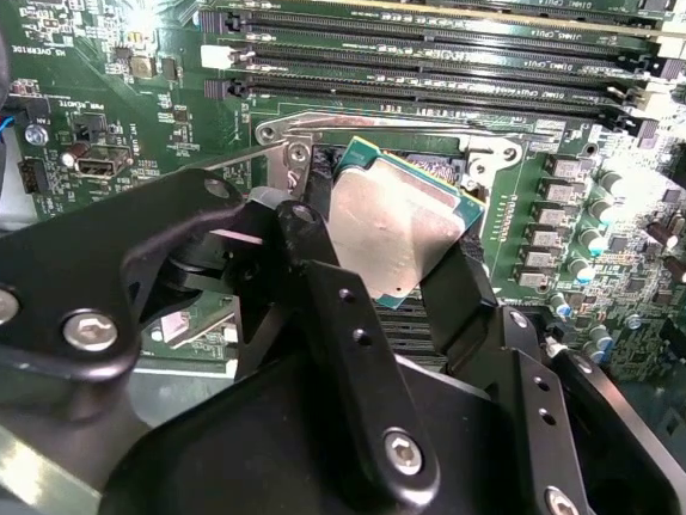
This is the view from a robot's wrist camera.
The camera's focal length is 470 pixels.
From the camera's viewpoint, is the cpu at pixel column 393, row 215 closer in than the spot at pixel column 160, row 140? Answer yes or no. Yes.
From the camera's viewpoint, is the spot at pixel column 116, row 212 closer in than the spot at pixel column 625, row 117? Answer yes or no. Yes.
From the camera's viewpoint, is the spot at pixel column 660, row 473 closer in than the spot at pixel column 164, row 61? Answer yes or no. Yes.
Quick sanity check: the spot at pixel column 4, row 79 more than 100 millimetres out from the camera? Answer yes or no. Yes.
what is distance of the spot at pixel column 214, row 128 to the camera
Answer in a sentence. Relative to the camera, the spot at pixel column 214, row 128 sits at a depth of 179 millimetres.
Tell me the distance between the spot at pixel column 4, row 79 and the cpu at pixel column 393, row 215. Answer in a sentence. The spot at pixel column 4, row 79 and the cpu at pixel column 393, row 215 sit about 138 millimetres from each other.
